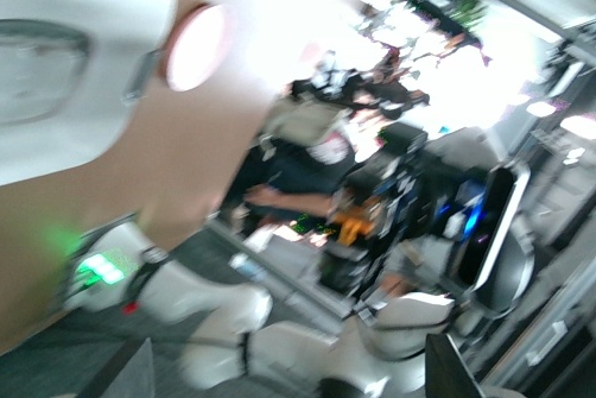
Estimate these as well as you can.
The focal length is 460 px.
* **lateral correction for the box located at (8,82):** Left.
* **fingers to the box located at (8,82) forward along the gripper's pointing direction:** 21.9 cm.
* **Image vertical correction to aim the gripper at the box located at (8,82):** Up.
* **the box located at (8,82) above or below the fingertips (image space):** Above.
